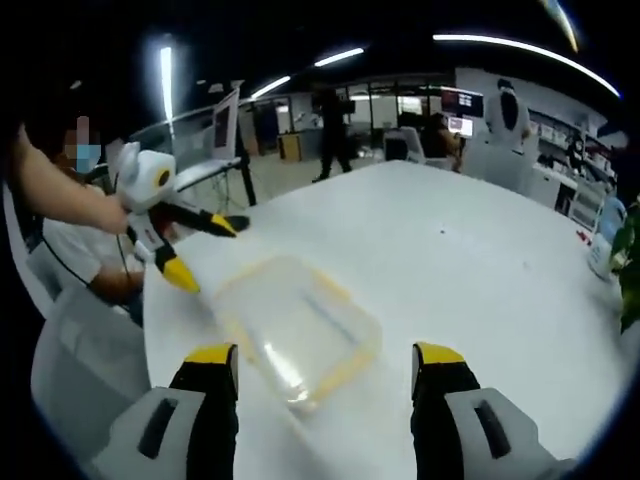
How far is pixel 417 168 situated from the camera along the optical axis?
0.893 m

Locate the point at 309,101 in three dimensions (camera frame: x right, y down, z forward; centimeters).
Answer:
(-34.1, -352.7, 426.6)

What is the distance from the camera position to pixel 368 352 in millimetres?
223

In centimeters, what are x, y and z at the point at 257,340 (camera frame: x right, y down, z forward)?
(-8.6, 12.3, 24.9)

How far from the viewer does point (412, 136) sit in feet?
6.730

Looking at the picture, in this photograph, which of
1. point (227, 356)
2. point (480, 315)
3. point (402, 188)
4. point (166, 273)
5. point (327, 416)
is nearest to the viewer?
point (227, 356)

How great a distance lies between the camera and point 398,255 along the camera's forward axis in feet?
1.206

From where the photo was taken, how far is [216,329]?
0.863 feet

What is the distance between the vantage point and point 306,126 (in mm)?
4491

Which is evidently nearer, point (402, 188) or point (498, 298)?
point (498, 298)

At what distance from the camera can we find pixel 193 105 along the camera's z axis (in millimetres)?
3577

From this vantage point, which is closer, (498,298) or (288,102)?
(498,298)

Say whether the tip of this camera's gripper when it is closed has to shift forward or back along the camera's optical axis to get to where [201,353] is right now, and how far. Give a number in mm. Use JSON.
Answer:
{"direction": "back", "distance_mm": 47}

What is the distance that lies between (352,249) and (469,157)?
4.366 ft

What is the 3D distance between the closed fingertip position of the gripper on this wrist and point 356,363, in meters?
0.119

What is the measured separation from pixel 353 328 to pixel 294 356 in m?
0.083

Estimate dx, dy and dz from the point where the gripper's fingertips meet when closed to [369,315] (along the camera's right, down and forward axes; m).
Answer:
(0.050, 0.037, 0.141)

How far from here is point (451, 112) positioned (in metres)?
2.227

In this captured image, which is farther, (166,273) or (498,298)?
(498,298)

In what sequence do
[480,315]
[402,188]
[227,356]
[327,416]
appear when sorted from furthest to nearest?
1. [402,188]
2. [480,315]
3. [327,416]
4. [227,356]

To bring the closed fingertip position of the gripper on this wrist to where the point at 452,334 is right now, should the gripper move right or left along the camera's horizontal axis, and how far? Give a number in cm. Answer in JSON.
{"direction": "right", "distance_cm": 15.5}

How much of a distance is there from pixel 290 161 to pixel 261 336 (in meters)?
4.827

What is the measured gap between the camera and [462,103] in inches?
81.07

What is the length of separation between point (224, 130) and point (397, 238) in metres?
0.670

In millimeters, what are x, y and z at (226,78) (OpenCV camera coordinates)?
(-383, -664, 570)

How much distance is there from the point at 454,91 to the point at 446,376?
3557mm

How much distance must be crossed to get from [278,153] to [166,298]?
5.105 metres
